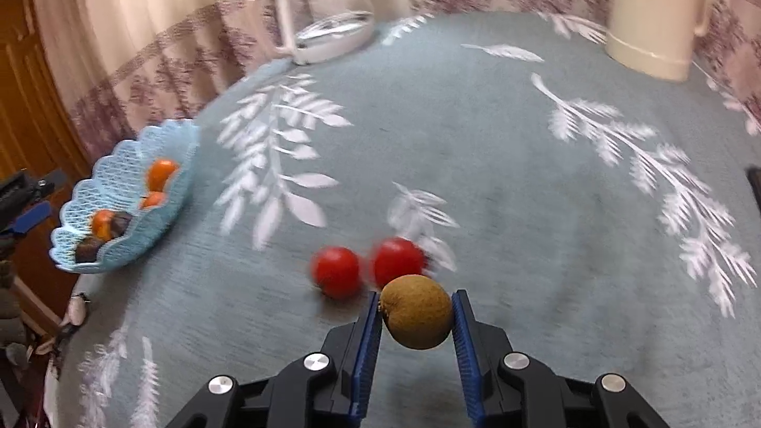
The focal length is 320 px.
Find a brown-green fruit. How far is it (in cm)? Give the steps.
Location: (414, 304)
Endpoints: (404, 275), (432, 347)
Span in the image = sqrt((432 - 404)**2 + (347 - 275)**2) = 77 px
Real span ~ 2.7 cm
Distance = focal length * real span / span in the image = 320 * 2.7 / 77 = 11.2 cm
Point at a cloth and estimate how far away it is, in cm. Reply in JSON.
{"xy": [537, 205], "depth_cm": 18.8}
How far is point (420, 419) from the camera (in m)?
0.118
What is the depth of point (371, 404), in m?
0.125
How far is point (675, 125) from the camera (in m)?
0.214
